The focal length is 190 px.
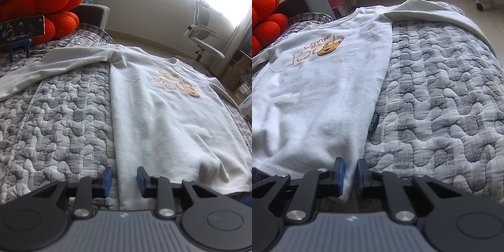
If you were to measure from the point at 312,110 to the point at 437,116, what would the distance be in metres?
0.151

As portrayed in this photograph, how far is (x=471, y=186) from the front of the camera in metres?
0.128

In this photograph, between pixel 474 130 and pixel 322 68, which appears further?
pixel 322 68

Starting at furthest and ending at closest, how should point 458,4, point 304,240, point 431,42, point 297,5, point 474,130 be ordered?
point 458,4 → point 297,5 → point 431,42 → point 474,130 → point 304,240

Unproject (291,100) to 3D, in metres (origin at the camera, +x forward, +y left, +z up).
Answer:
(0.258, 0.131, 0.039)

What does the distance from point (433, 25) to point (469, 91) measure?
0.598 ft

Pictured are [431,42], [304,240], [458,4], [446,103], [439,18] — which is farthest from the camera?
[458,4]

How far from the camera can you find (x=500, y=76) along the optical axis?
0.193 metres

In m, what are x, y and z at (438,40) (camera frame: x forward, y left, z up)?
(0.255, -0.097, 0.129)

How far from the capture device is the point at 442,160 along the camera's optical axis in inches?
5.75

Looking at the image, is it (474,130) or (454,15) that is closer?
(474,130)

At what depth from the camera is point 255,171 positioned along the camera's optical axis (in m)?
0.183

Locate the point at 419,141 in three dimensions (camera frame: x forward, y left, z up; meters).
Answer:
(0.164, -0.038, -0.014)

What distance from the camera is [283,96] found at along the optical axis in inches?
10.71

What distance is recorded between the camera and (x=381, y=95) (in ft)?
0.693

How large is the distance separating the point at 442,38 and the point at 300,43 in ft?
1.150

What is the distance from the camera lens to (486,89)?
6.89 inches

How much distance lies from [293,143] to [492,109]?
0.204 meters

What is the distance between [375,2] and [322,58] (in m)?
2.033

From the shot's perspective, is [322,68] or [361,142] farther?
[322,68]

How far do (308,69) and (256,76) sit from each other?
0.617 feet

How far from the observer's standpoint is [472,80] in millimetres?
186

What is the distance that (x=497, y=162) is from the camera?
129 mm
